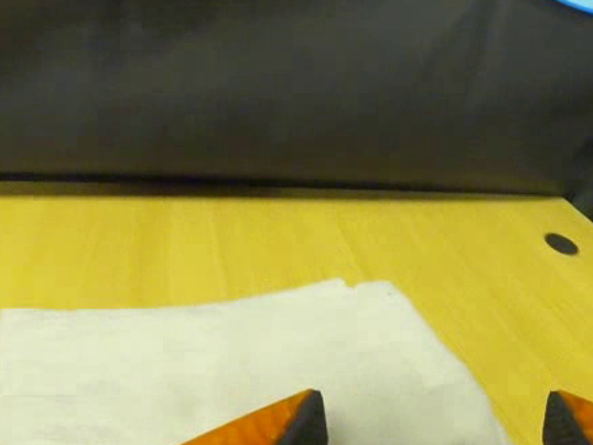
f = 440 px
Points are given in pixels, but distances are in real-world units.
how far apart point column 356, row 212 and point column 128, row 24 Roughly 33.9 centimetres.
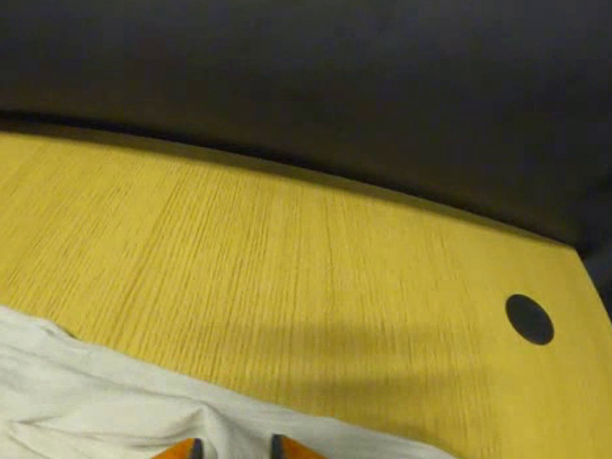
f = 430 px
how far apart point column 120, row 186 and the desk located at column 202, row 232 Roughly 7.9 centimetres.
